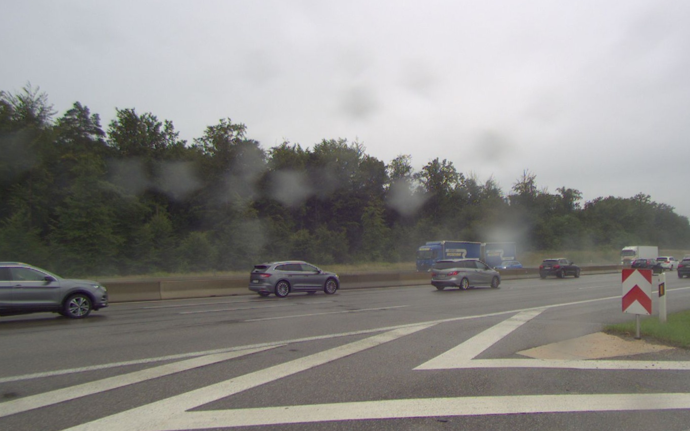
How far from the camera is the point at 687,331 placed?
817 cm

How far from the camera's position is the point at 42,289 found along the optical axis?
1388 cm

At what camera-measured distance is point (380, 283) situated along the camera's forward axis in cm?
3070

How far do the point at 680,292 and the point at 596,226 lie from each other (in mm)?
1646

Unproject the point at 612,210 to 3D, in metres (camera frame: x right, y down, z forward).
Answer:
(4.71, -0.07, 8.64)

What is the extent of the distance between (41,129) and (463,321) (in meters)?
82.3

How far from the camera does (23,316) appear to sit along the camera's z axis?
1357cm

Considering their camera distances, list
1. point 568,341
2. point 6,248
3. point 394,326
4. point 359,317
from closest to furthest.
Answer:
point 568,341, point 394,326, point 359,317, point 6,248

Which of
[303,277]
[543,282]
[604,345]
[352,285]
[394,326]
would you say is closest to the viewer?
[604,345]

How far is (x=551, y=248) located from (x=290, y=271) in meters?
15.4

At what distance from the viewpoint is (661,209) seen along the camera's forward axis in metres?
8.27

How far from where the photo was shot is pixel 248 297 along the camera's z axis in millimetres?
21818

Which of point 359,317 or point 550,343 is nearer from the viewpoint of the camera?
point 550,343

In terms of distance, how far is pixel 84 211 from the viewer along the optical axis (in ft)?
208

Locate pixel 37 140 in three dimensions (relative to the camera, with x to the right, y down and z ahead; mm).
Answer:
(-46082, -10796, 76936)

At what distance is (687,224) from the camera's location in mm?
8193

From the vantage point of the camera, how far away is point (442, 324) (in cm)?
988

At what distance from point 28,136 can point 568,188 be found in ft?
273

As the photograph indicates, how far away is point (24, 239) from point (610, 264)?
65.8m

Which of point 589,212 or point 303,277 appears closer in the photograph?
point 589,212

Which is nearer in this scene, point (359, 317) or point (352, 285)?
point (359, 317)

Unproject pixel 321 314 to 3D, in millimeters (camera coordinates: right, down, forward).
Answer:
(-585, 2428, 12644)

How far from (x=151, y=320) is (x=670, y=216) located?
434 inches
